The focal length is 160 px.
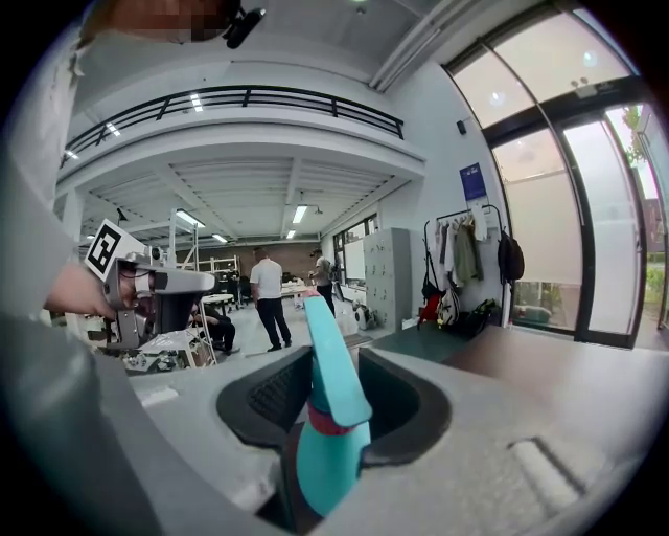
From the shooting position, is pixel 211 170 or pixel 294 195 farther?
pixel 294 195

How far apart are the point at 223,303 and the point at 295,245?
9.330 feet

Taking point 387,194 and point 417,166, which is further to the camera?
point 387,194

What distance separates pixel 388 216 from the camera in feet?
9.964

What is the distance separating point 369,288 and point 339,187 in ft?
6.930

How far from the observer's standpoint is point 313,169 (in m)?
2.241

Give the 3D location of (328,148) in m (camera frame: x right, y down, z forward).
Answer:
(-0.087, -1.378, 1.505)

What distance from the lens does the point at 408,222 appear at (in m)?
2.585

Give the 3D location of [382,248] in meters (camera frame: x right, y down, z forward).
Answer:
(0.790, -0.411, 2.691)

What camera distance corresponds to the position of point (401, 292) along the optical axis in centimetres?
255.9

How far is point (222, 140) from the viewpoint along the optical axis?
109.7 cm

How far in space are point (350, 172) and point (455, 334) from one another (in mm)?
2816

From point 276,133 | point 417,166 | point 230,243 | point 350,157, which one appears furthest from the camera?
point 230,243

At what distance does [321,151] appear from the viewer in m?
1.524

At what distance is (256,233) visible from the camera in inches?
195.42

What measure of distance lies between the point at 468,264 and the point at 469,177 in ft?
3.701

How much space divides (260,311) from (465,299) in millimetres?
2758

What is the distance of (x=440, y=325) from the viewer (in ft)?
5.571

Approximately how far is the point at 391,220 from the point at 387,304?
1.618 meters

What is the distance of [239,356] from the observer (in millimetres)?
2075

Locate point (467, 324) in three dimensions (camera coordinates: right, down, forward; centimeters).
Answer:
(149.5, 58.9, 146.8)

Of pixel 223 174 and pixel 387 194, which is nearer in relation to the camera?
pixel 223 174

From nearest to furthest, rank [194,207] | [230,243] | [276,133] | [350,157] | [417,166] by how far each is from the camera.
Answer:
[276,133] < [350,157] < [417,166] < [194,207] < [230,243]
